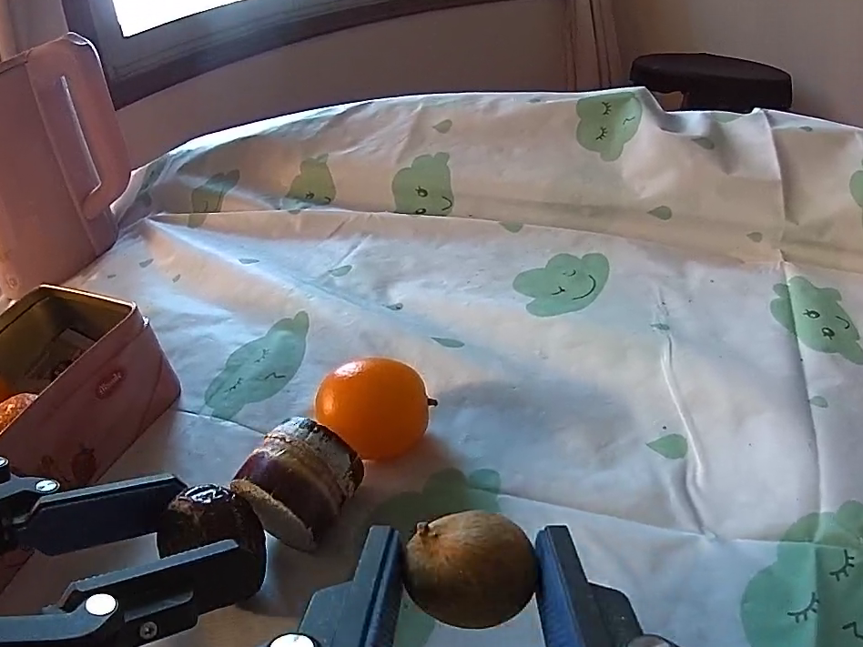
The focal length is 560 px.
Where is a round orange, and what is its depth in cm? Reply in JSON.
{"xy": [368, 399], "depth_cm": 17.9}
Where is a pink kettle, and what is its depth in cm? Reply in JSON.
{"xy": [39, 149], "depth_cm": 33.5}
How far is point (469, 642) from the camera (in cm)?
13.9
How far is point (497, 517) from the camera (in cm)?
11.5
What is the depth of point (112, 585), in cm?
10.6
